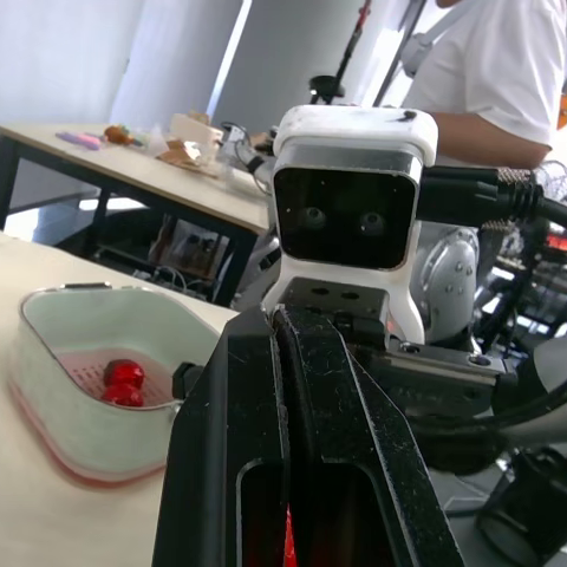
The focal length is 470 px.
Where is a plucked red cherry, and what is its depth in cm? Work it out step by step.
Location: (122, 371)
Endpoints: (104, 371), (144, 374)
Size in the image = sqrt((144 - 104)^2 + (374 - 371)^2) = 40 px
Real size: about 3.3 cm
Depth = focal length * real size / size in the image = 470 * 3.3 / 40 = 38.8 cm
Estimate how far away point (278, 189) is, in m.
0.14
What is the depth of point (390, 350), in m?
0.15
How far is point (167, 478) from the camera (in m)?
0.06
